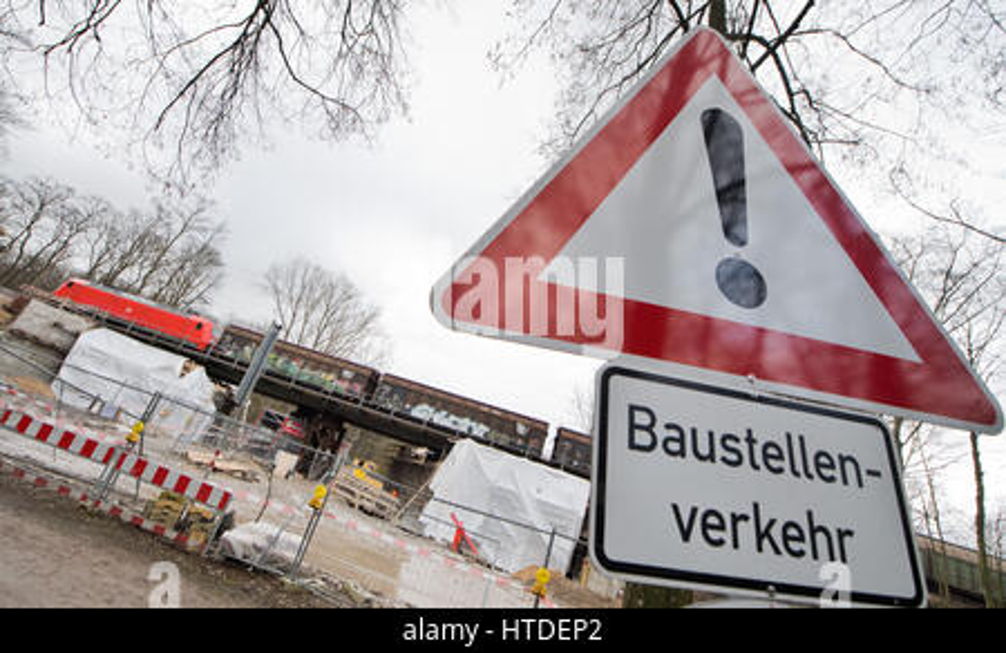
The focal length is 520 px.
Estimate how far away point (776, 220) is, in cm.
99.1
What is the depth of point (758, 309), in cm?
97.3
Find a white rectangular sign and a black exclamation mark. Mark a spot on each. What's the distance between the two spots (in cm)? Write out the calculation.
White rectangular sign: at (747, 495), depth: about 92.7 cm
Black exclamation mark: at (732, 206), depth: about 98.8 cm
Difference in the image plane: about 53.1 cm
Depth difference = 98.8 - 92.7 = 6.1 cm
Total distance = sqrt(difference in the image plane^2 + depth difference^2) = sqrt(53.1^2 + 6.1^2) = 53.4 cm
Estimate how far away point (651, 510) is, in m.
0.917
